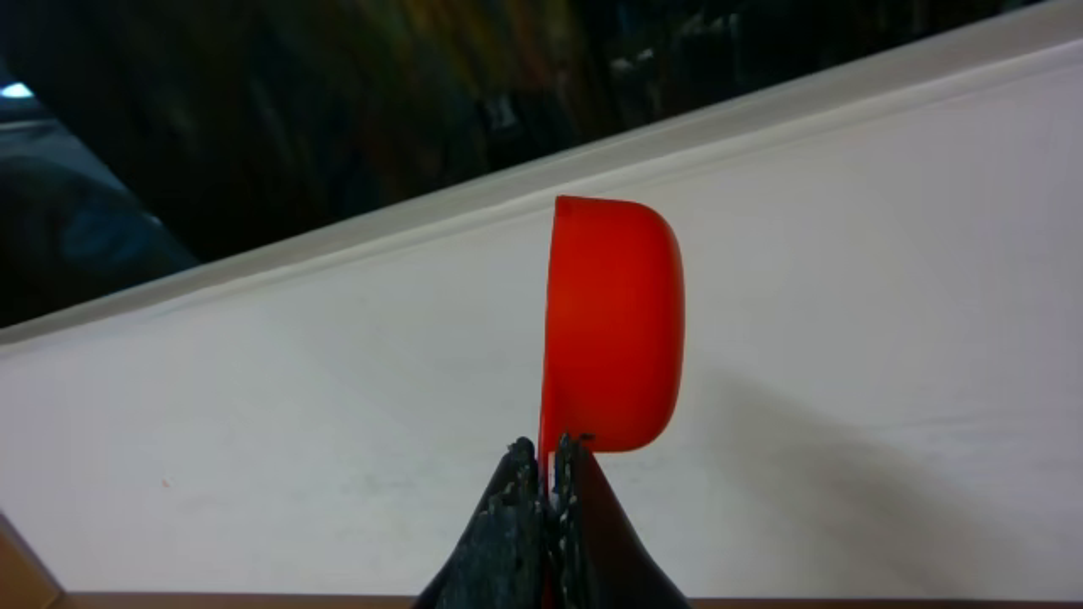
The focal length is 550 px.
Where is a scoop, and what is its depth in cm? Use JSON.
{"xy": [615, 303], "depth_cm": 10.4}
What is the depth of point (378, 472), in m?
0.52
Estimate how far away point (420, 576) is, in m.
0.56
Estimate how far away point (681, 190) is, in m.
0.35
